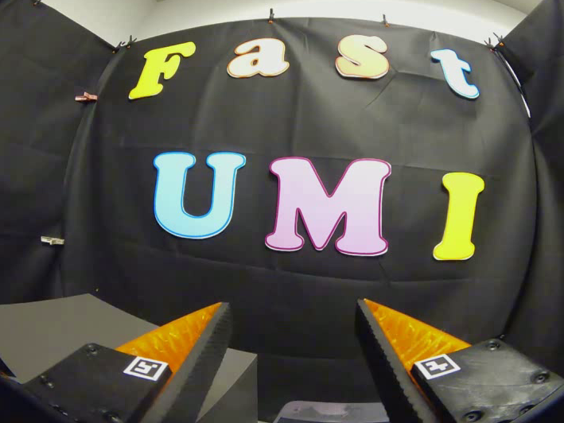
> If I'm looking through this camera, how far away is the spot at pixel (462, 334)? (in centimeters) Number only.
63.1
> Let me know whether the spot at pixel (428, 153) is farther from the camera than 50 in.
No
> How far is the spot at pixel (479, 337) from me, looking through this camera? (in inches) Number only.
24.2
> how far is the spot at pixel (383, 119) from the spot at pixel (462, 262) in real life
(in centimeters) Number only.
58.2
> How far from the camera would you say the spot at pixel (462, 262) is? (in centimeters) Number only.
66.0
